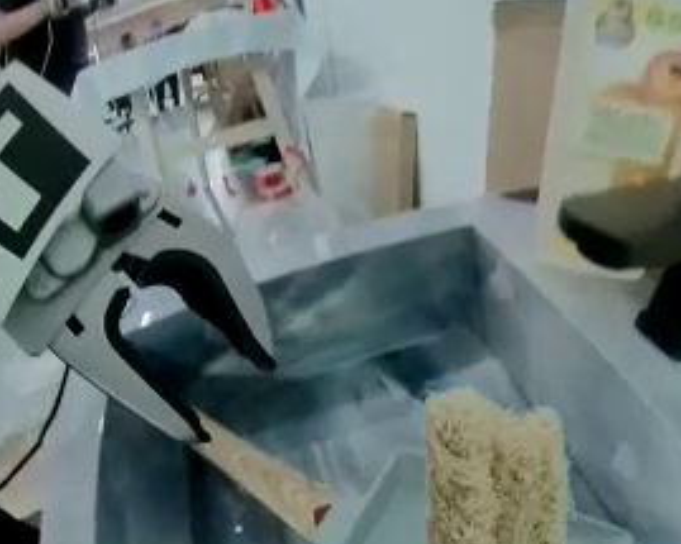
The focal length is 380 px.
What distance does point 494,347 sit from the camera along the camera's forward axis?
1.233 feet

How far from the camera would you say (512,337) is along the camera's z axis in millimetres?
329

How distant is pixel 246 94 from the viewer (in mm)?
1599

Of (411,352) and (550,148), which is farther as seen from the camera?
(411,352)

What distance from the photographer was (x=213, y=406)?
402 mm

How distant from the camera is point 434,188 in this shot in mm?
863

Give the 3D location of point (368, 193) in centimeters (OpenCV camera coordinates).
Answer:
(7.6, -22.9, 116.8)

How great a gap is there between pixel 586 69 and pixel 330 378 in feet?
1.160

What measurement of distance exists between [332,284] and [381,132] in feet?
2.523

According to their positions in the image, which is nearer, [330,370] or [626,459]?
[626,459]

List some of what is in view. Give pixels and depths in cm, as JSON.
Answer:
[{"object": "sponge", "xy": [492, 474], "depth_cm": 9.2}]

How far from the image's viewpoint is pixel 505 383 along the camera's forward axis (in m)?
0.354

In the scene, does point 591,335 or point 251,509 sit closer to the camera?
point 591,335

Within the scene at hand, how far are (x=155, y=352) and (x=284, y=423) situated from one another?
0.137 meters

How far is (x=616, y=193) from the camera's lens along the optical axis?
14.3 cm

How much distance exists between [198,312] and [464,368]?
26.5 cm

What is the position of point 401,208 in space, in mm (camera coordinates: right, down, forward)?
(149, -164, 1005)

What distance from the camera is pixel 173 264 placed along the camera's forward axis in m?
0.224
